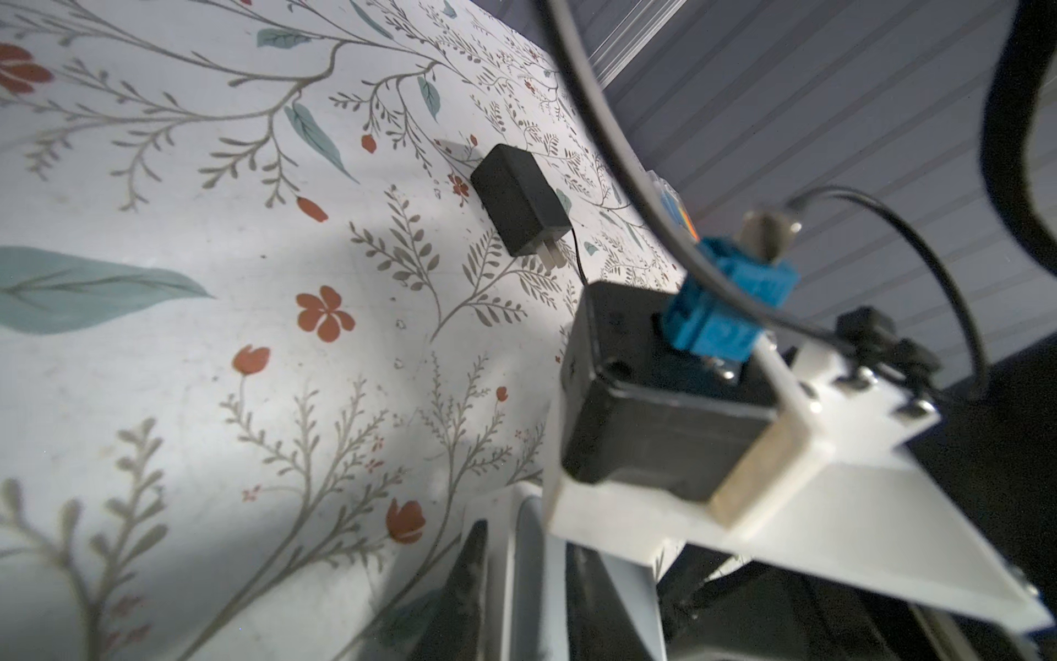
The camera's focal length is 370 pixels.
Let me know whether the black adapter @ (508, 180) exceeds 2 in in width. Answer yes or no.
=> No
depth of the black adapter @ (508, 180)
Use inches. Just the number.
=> 7.5
